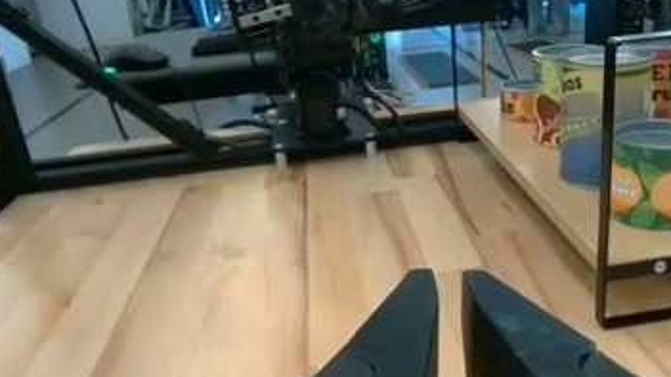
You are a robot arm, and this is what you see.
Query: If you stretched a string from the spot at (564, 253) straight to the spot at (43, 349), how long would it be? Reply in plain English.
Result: The Euclidean distance from the spot at (564, 253) to the spot at (43, 349) measures 15.1 inches.
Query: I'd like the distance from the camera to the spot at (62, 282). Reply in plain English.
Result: The image puts the spot at (62, 282) at a depth of 21.1 inches.
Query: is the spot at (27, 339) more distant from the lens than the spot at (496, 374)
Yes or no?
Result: yes
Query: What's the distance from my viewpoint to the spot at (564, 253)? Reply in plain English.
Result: By my estimate, the spot at (564, 253) is 18.4 inches from the camera.
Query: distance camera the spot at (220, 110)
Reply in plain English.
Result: The camera is separated from the spot at (220, 110) by 42.0 inches.
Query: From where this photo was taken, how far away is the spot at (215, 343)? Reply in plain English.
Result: The range from the camera to the spot at (215, 343) is 16.6 inches.
